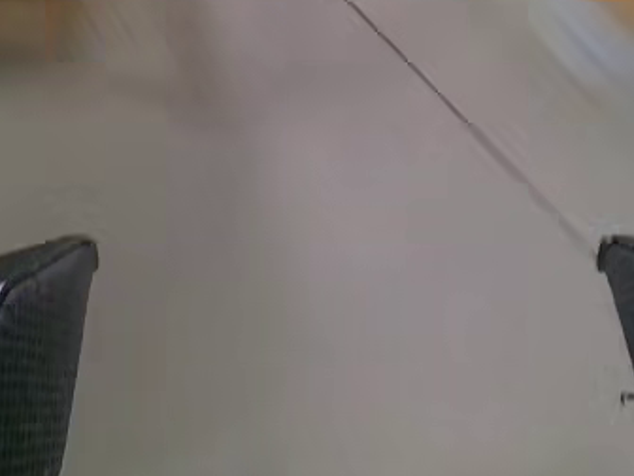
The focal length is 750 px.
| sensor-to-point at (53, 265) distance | 86 mm. |
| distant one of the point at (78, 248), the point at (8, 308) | The point at (78, 248). |
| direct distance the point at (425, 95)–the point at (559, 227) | 70 mm. |
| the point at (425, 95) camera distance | 289 mm. |
